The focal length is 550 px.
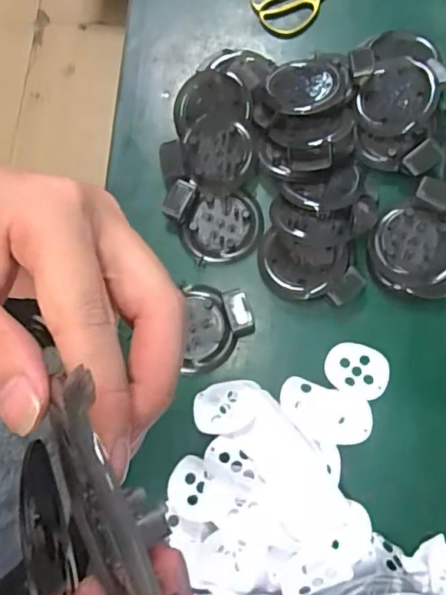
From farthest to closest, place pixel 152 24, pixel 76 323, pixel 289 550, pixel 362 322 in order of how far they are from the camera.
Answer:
pixel 152 24 → pixel 362 322 → pixel 289 550 → pixel 76 323

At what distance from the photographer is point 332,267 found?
21.48 inches

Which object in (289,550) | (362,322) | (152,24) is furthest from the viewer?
(152,24)

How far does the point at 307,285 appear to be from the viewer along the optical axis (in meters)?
0.550

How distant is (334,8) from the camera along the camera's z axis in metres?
0.642

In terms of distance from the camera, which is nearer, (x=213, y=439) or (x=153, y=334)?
(x=153, y=334)

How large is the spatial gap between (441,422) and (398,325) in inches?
4.02

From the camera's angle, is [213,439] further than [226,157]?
No

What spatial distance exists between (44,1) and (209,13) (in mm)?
1160

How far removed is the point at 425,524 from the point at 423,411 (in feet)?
0.338

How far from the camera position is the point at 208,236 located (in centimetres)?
58.5

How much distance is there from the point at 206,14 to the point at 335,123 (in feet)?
0.759

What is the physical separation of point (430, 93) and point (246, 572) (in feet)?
1.630

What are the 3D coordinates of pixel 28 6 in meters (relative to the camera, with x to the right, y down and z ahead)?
(-0.569, -0.857, 1.603)

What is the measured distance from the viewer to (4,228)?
0.164 metres

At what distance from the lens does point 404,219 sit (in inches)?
21.54

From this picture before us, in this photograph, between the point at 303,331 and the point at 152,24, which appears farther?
the point at 152,24

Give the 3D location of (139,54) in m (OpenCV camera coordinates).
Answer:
(-0.101, -0.296, 0.659)

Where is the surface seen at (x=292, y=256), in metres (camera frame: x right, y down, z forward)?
(0.072, -0.043, 0.559)

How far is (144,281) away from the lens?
17.4 cm

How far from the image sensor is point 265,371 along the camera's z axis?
0.552 meters

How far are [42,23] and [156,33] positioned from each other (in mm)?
1113

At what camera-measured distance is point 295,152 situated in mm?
569
